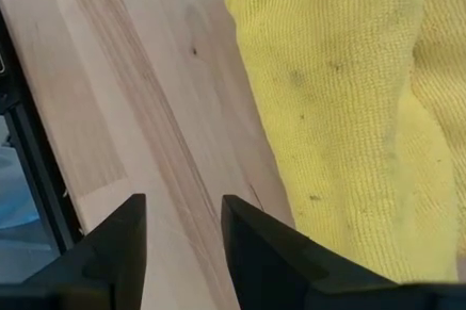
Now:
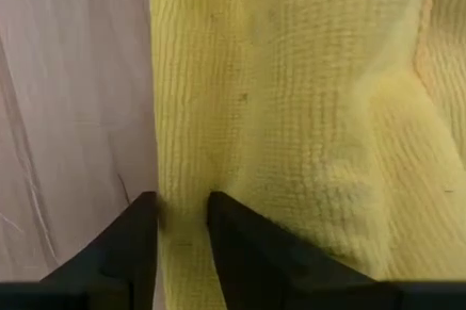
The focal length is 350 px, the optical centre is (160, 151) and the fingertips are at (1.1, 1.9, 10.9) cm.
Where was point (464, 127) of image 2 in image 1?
[446, 119]
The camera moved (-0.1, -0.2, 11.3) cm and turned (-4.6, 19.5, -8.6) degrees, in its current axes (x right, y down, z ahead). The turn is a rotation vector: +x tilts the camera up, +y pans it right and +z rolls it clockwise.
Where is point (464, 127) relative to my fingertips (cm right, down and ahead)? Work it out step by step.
Match in image 1: (446, 119)
Lens distortion: small
Without the rotation = (446, 119) rotated by (4.6, -19.5, 8.6) degrees = (290, 126)
Disparity in x = 290 - 464 = -174 px
Pixels from centre = 290 - 160 = 130 px
Depth = (focal length * move right - pixels from centre * move ahead) / disparity = (350 * (-0.1) - 130 * 11.3) / (-174) = (-35 - 1469) / (-174) = -1504 / (-174) = 8.6 cm
Right of the camera = (x - centre x) * depth / focal length = (464 - 160) * 8.6 / 350 = 7.5 cm
Down from the camera = (y - centre y) * depth / focal length = (127 - 151) * 8.6 / 350 = -0.6 cm
Offset = (right, down, depth) - fingertips = (7.5, -0.6, 8.6) - (1.1, 1.9, 10.9) = (6.4, -2.5, -2.3) cm
Between the fingers? no
